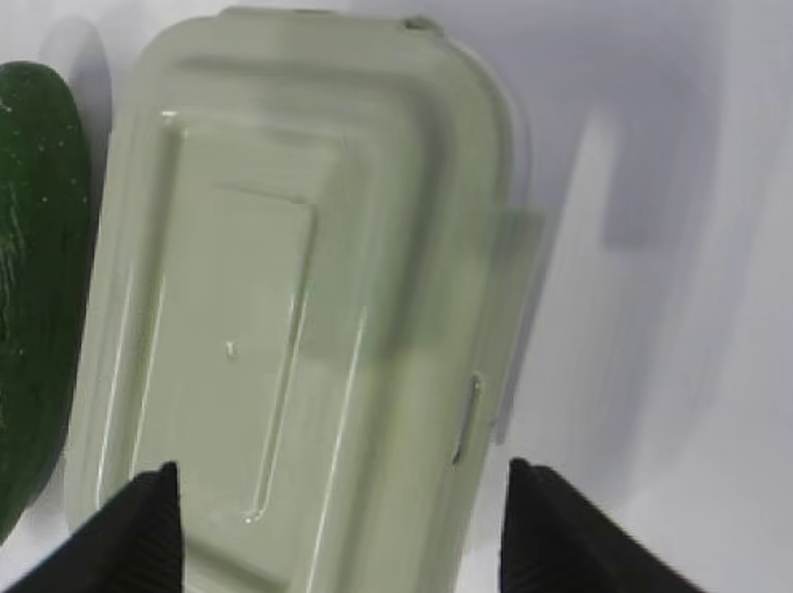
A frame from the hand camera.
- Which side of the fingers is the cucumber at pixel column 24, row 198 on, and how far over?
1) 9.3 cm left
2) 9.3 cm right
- 1) 9.3 cm left
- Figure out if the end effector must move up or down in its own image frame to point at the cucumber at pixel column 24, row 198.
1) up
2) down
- 1) up
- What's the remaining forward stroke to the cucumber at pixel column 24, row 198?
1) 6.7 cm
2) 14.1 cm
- 2) 14.1 cm
